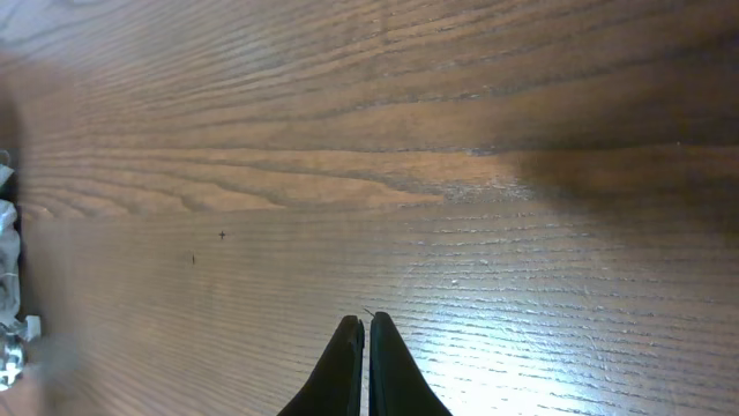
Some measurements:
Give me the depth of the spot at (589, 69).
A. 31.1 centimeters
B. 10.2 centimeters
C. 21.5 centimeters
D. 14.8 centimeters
D
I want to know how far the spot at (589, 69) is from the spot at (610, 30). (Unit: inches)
0.6 inches.
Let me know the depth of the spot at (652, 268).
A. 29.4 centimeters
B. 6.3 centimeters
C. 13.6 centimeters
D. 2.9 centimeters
C
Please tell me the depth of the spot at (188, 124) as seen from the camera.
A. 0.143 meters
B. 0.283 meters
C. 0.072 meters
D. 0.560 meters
B
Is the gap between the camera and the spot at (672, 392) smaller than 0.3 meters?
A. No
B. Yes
B
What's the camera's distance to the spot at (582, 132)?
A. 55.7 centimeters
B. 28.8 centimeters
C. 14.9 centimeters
C
